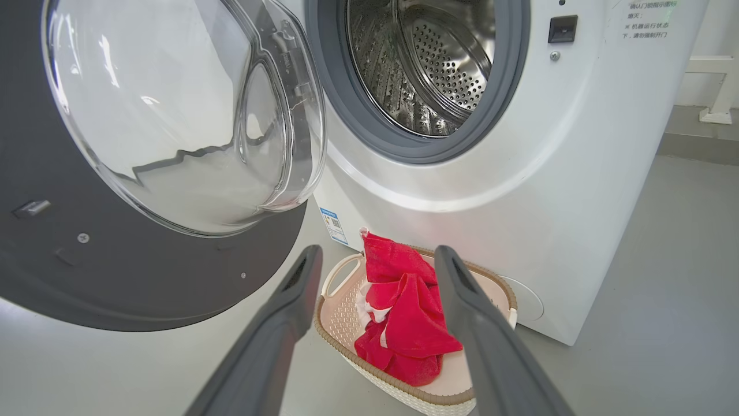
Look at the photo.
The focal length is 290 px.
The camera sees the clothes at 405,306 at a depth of 40.2 centimetres.
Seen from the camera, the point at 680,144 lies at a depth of 76.1 centimetres.
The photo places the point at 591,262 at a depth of 33.5 centimetres.
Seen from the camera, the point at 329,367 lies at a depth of 52.5 centimetres.
